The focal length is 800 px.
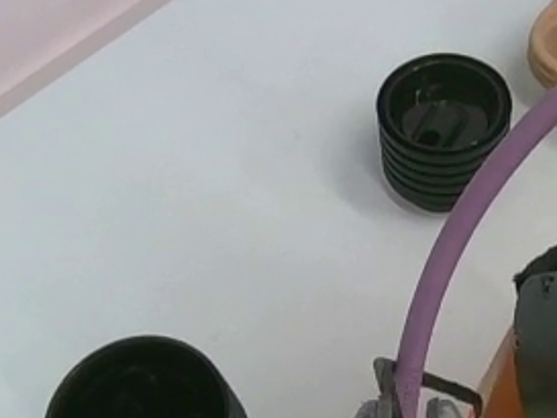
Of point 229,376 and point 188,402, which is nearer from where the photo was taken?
point 188,402

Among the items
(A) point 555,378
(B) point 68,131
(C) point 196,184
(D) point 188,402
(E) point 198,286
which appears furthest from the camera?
(B) point 68,131

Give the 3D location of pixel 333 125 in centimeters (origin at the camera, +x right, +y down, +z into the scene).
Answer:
(4.4, -6.3, 63.2)

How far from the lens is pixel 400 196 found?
0.589 meters

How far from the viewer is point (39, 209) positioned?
0.630 metres

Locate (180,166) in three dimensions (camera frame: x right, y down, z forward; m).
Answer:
(-0.071, -0.030, 0.632)

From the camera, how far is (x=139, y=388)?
429 millimetres

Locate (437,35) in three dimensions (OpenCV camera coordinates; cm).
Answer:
(13.1, -14.1, 66.5)

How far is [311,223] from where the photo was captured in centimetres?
58.8

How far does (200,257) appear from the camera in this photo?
23.10 inches

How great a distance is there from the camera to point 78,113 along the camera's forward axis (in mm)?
675

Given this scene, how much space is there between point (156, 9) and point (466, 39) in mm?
263

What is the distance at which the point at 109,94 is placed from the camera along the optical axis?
68.1 cm

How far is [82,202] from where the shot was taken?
0.628m

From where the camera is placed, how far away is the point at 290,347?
1.766ft

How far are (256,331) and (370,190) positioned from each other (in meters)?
0.136

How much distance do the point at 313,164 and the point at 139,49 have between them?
0.187 meters

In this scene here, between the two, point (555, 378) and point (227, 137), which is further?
point (227, 137)

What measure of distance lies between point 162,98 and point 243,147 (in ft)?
0.276

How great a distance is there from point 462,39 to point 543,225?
184 millimetres

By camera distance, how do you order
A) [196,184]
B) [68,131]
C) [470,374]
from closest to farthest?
1. [470,374]
2. [196,184]
3. [68,131]

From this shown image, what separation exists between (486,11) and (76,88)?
339 millimetres

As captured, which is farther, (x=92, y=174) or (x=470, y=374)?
(x=92, y=174)
